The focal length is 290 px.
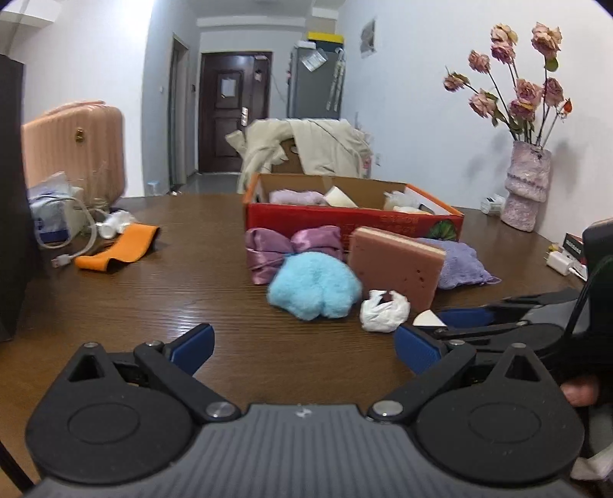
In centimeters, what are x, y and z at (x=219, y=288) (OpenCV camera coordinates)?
(-9.6, 3.7, 31.0)

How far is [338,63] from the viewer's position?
2.556 meters

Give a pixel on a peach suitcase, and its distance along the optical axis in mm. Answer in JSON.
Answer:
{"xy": [73, 149], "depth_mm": 386}

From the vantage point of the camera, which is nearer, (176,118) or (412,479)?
(412,479)

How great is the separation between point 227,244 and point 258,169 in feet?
2.550

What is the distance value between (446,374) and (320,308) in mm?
195

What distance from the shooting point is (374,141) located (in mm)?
1952

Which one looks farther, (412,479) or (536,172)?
(536,172)

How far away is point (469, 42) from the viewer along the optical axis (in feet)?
2.574

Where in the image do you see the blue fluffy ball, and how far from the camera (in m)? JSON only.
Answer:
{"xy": [314, 285], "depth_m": 0.275}

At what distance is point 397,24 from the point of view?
52.64 inches

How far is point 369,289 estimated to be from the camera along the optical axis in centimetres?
30.8

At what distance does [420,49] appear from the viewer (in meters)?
1.163

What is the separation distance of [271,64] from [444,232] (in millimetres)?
4701

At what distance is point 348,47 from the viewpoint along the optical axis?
2.363m

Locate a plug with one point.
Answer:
[563,260]

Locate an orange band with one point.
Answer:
[119, 249]

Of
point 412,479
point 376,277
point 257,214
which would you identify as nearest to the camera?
point 412,479

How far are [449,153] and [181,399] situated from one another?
132.1cm

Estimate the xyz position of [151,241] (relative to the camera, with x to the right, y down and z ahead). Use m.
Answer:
(-0.225, -0.021, 0.375)

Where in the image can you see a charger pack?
[58,222]

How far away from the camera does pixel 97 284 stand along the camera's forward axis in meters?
0.288
